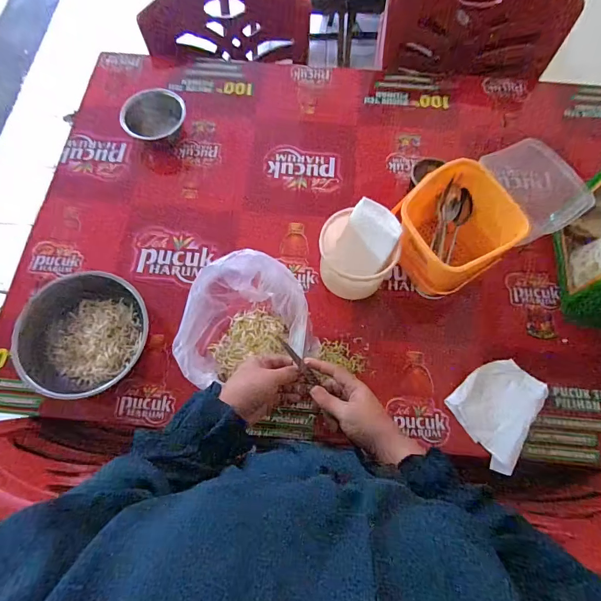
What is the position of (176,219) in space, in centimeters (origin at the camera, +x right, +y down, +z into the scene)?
(-24.1, -15.8, 74.6)

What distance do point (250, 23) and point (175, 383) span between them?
86.2 cm

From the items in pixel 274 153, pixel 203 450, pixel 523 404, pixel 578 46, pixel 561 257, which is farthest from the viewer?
pixel 578 46

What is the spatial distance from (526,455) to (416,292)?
301 mm

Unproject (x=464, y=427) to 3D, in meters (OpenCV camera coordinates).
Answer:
(0.254, 0.197, 0.594)

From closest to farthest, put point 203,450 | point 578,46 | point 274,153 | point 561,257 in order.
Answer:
1. point 203,450
2. point 561,257
3. point 274,153
4. point 578,46

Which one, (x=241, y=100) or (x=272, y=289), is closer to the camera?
(x=272, y=289)

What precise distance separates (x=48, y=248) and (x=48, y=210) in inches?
3.14

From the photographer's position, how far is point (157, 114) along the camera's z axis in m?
0.771

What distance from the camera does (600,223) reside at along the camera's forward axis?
64.6cm

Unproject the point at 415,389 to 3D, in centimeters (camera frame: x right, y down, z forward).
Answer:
(18.6, 14.3, 62.0)

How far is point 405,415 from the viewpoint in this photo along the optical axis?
0.604m

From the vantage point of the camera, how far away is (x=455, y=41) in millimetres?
843

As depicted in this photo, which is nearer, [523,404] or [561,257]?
[523,404]

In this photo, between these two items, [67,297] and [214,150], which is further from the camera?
[214,150]

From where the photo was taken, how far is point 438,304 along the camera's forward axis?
68.6 centimetres

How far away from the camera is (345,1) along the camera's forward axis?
1794 millimetres

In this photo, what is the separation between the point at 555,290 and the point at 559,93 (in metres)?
0.472

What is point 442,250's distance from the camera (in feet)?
2.187

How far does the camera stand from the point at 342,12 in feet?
5.946

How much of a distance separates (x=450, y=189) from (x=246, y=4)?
69.6 cm

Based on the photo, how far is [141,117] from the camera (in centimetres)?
76.4

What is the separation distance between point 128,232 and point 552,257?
0.783 metres
